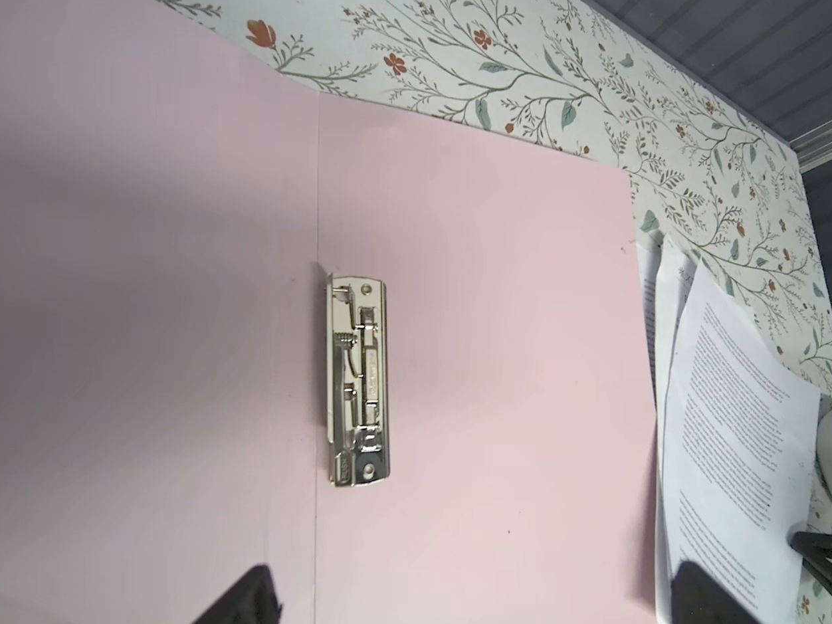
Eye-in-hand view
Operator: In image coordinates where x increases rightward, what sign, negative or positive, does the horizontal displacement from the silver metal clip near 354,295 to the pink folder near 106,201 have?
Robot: negative
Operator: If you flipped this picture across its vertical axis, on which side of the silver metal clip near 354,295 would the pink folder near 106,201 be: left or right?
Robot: right
